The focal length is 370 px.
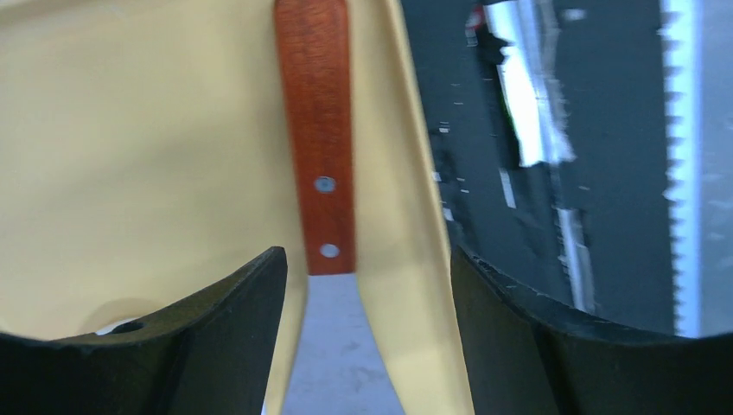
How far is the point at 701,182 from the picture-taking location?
0.176 m

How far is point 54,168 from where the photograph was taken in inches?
5.95

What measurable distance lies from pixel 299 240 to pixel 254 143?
48 millimetres

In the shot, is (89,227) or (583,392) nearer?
(583,392)

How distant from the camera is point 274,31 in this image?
125mm

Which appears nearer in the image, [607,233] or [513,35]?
[513,35]

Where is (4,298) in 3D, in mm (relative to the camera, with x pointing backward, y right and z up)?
(-174, -173, -42)

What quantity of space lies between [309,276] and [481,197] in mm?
90

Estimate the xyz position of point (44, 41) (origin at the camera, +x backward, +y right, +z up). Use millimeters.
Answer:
(-132, -117, 60)

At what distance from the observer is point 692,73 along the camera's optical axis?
0.507ft

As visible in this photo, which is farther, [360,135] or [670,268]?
[670,268]

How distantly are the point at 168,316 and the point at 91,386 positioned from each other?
33mm

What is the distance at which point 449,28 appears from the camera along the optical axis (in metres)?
0.142

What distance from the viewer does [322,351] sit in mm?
201

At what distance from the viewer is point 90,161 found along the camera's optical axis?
15.1cm

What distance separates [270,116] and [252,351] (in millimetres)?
89

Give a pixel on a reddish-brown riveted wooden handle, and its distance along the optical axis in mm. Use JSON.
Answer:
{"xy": [321, 130], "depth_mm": 138}

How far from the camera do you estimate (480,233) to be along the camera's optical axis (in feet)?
0.591
